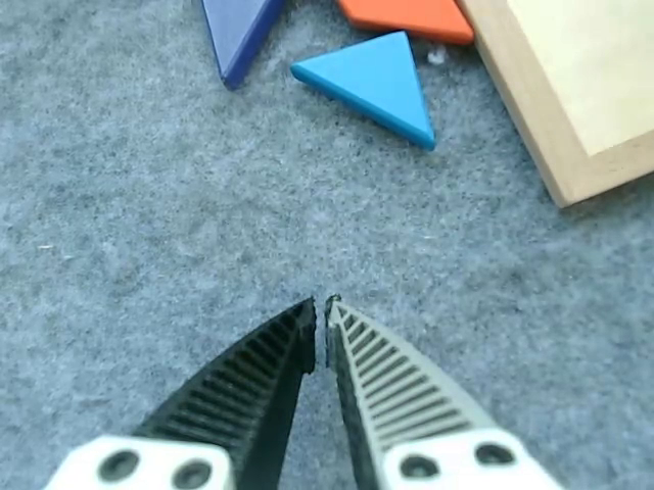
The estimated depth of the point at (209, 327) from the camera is 13.3 centimeters.
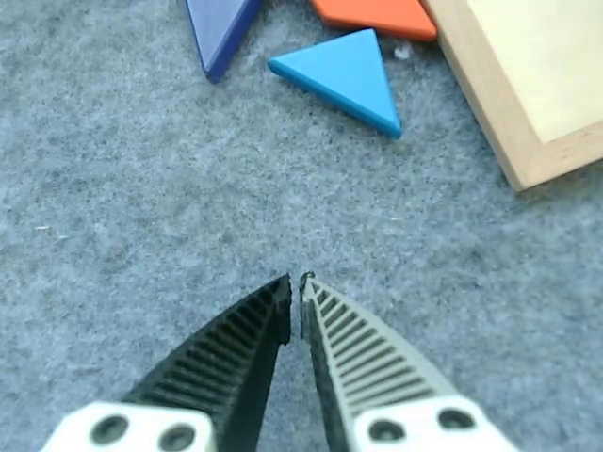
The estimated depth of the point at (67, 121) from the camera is 14.4 centimeters.
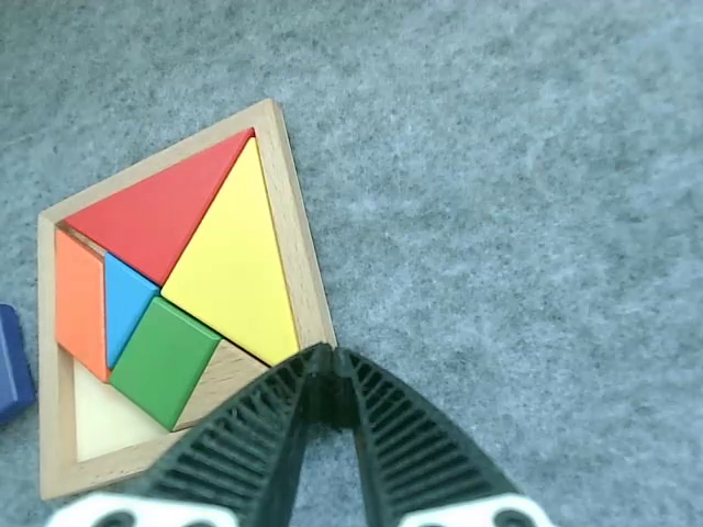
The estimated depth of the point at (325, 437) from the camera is 15.2 centimeters.
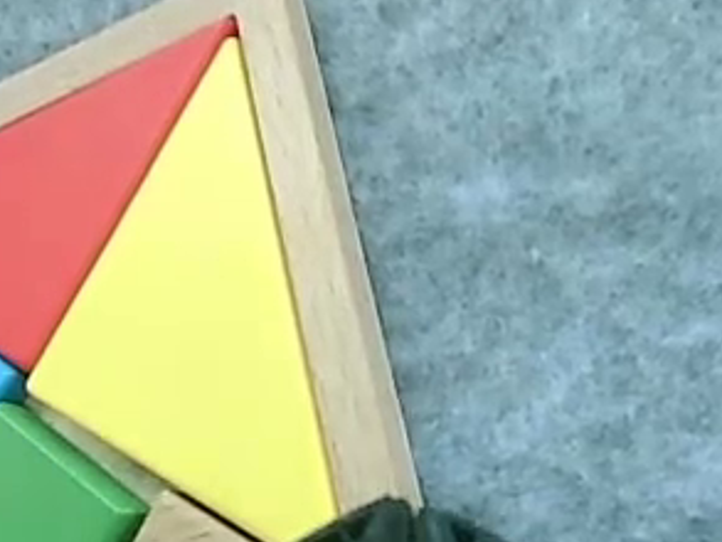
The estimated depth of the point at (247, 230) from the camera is 17.6 centimeters.
